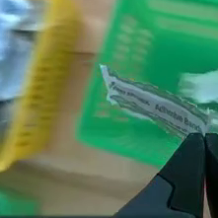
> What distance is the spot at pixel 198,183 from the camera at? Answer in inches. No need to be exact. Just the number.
3
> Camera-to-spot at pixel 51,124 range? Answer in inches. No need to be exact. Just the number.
11
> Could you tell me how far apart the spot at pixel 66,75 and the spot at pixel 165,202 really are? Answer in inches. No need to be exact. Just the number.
10
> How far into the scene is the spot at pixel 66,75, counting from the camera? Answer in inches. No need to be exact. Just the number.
12
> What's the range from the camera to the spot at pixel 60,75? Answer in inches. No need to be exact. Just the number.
11
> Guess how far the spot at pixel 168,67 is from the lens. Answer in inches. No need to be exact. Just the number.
10
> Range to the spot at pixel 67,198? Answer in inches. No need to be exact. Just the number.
11
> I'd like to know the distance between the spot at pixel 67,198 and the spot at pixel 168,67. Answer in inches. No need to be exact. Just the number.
5
